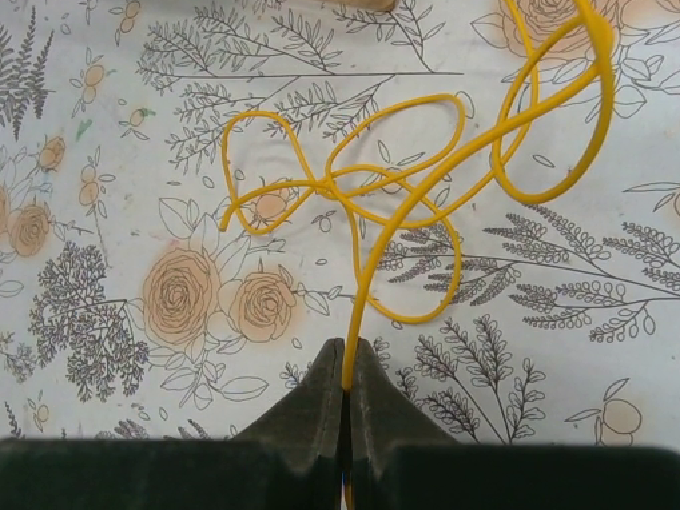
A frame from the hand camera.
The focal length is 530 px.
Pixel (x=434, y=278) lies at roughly 16.5 cm from the camera.
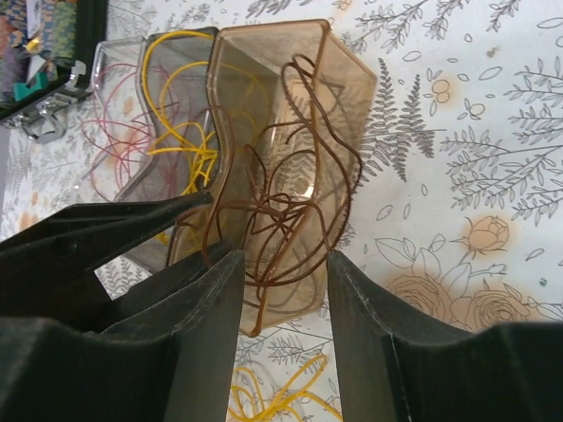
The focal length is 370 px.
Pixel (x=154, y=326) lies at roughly 7.3 cm from the camera.
